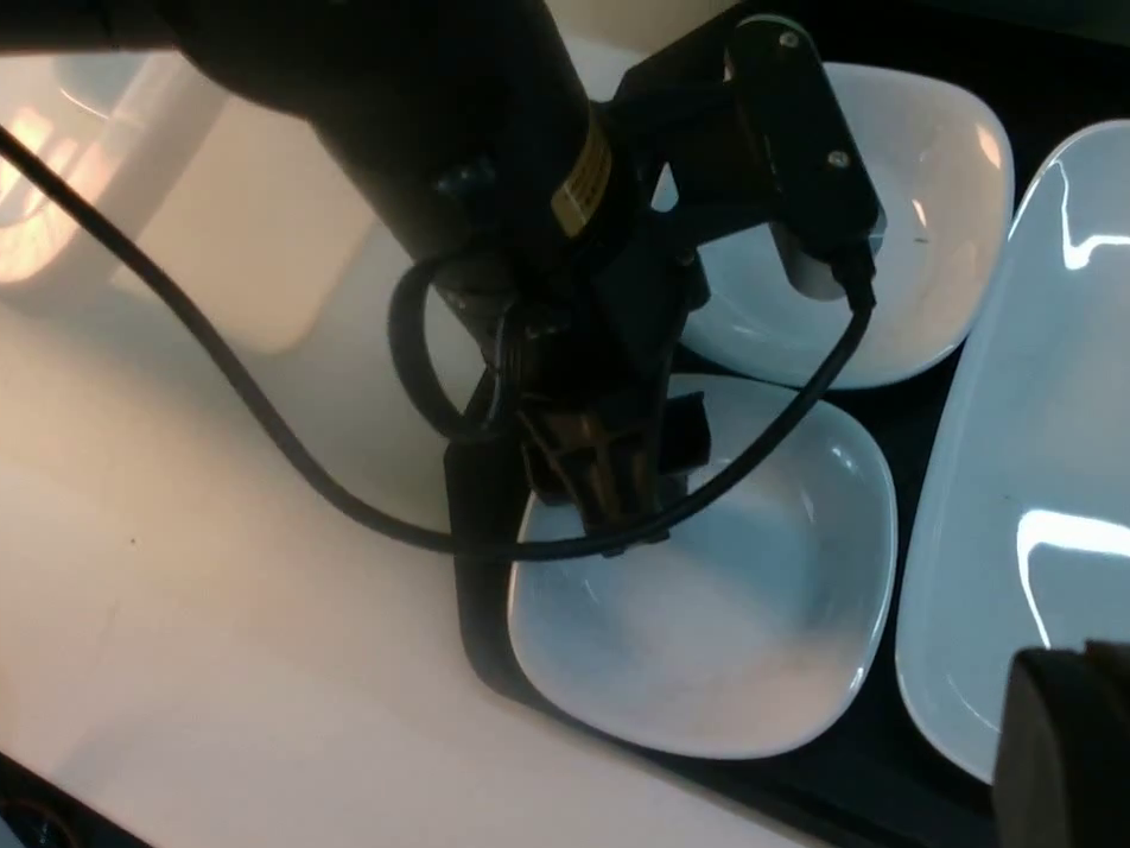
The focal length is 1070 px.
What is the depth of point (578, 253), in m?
0.271
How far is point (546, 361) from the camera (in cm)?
29.4
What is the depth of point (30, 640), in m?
0.438
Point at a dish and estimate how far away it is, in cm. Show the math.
Location: (694, 639)
Opposite edges: (560, 707), (895, 529)
Apparent span = √((895 - 560)² + (707 - 529)²) = 379 px
Real span ≈ 13.1 cm
Distance from the camera = focal length · real span / apparent span = 1070 · 13.1 / 379 = 37.0 cm
